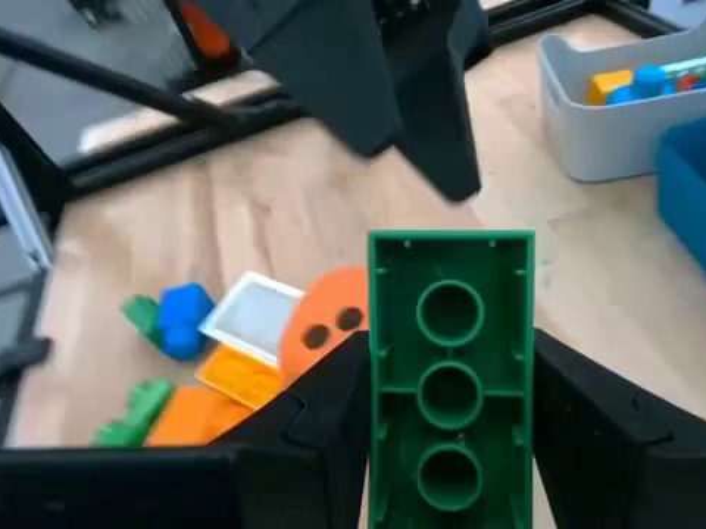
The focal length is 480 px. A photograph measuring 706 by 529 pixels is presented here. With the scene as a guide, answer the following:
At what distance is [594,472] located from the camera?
65mm

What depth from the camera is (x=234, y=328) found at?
380 millimetres

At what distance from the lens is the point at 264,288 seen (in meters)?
0.400

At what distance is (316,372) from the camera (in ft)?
0.268

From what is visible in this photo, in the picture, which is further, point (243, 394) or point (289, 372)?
point (243, 394)

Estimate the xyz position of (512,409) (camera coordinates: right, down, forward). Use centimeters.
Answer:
(3.0, 2.8, 8.7)

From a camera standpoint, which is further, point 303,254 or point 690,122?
point 303,254

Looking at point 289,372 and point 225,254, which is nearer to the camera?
point 289,372

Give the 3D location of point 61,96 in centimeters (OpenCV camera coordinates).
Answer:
(-182.4, -105.8, 312.7)

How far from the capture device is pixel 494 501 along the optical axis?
8.6cm

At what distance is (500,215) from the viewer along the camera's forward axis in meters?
0.409

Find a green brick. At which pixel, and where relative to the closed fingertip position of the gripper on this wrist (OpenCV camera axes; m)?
(452,369), offset (-0.002, 0.001, -0.020)

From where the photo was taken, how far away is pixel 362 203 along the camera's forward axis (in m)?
0.469

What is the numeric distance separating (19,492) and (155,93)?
0.586 m

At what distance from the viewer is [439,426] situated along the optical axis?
8.3 cm

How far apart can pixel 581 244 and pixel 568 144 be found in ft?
0.295

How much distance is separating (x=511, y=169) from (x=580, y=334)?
0.191 meters

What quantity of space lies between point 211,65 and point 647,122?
2619 mm
